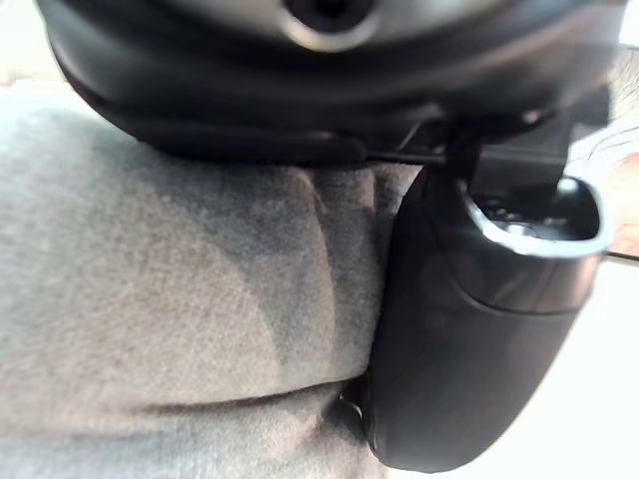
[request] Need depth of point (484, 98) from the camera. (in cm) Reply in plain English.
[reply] The distance from the camera to point (484, 98) is 4.8 cm.
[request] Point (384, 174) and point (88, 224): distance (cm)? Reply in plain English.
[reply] Straight-line distance, point (384, 174) to point (88, 224): 5.8 cm.
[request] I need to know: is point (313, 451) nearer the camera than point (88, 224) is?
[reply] no
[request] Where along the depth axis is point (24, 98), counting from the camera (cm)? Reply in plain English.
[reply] The depth at point (24, 98) is 5.2 cm.
